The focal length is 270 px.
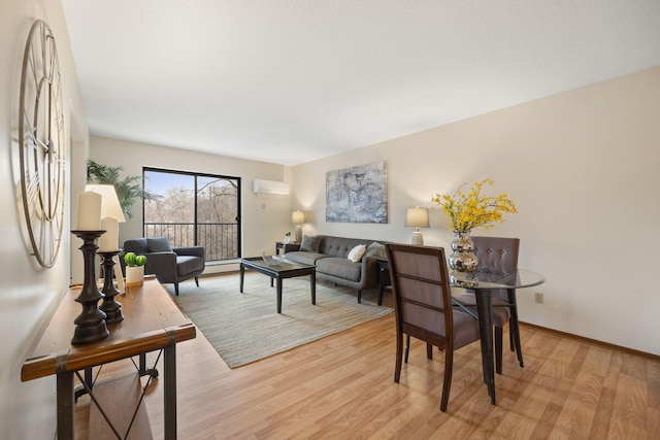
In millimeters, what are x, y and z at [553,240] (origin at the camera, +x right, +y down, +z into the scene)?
(2228, 206, 2729)

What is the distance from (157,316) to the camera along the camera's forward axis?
47.0 inches

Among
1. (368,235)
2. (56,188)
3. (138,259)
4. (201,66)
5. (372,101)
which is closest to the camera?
(56,188)

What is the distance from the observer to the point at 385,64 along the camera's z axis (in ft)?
7.34

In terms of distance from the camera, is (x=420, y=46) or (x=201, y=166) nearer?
(x=420, y=46)

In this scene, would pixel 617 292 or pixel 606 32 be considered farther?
pixel 617 292

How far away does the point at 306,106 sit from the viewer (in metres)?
3.08

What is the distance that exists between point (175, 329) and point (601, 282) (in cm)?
336

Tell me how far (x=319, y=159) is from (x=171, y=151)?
2699 millimetres

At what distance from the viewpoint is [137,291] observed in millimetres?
1628

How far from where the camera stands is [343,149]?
16.2ft

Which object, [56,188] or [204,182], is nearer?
[56,188]

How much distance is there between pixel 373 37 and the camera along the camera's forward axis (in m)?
1.91

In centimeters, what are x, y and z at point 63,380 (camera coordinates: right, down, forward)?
(-83, 50, 85)

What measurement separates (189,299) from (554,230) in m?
4.31

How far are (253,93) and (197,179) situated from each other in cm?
309

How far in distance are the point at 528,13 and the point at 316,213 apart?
14.7 feet

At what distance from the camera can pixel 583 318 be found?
256 centimetres

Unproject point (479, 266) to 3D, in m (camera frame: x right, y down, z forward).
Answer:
(1.30, 0.41, 2.39)

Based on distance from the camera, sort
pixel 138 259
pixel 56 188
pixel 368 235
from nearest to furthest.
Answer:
pixel 56 188
pixel 138 259
pixel 368 235

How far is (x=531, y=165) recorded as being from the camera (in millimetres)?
2861

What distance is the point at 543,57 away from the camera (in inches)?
83.6

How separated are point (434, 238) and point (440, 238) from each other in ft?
0.31
